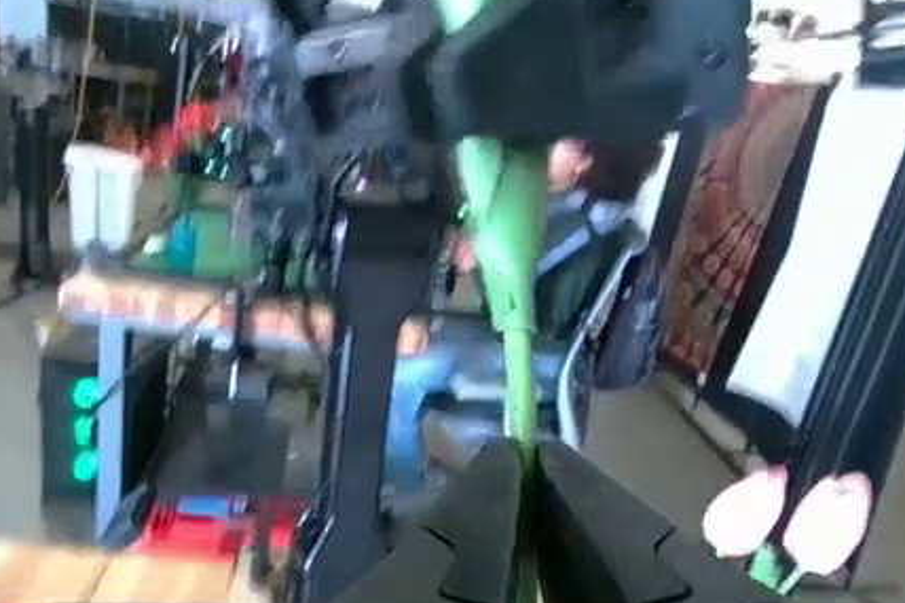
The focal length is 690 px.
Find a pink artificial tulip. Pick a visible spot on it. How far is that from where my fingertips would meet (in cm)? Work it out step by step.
Where the fingertips would meet: pixel (531, 477), depth ≈ 11.0 cm
Pink artificial tulip: pixel (743, 513), depth ≈ 35.8 cm
Ahead = object depth - fingertip depth = 35.8 - 11.0 = 24.8 cm
Right of the fingertips ≈ 13.4 cm
Down from the fingertips ≈ 6.3 cm
Straight-line distance = √(ahead² + right² + down²) = √(24.8² + 13.4² + 6.3²) = 28.9 cm
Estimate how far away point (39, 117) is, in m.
3.82
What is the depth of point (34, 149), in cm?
386.8
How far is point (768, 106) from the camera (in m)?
3.14
